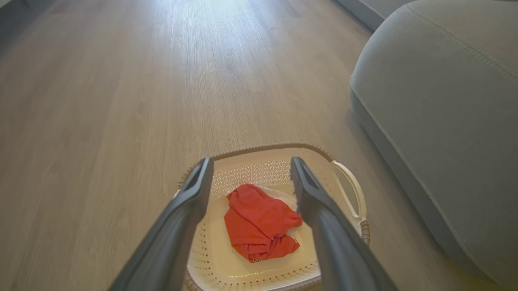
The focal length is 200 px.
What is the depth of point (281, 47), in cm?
92.2
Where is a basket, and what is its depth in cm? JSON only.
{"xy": [220, 271], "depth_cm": 38.0}
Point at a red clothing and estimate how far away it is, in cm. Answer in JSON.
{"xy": [260, 216], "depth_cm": 40.5}
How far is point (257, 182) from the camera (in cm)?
47.0
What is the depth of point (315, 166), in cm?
41.3
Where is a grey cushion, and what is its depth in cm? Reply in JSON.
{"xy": [434, 80], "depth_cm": 34.7}
